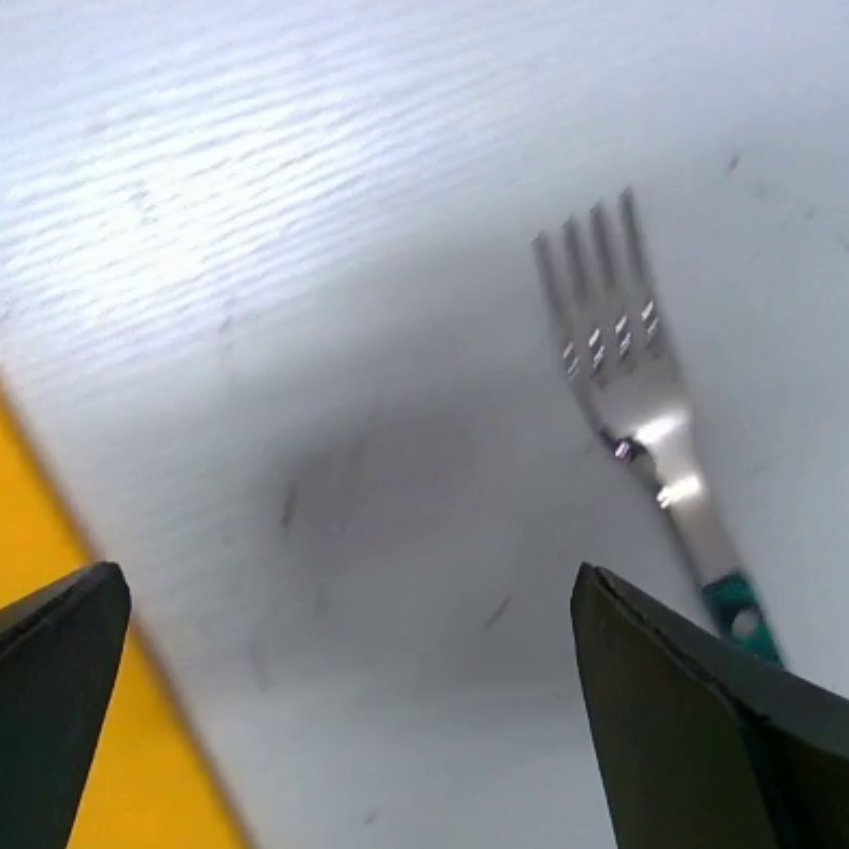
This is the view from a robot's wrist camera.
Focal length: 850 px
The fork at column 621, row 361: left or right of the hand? right
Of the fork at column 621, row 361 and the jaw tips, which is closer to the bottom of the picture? The jaw tips
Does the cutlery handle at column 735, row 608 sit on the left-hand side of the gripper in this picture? No
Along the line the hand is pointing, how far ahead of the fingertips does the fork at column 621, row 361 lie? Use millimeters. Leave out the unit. 72
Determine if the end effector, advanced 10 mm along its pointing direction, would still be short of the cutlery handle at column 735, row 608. Yes
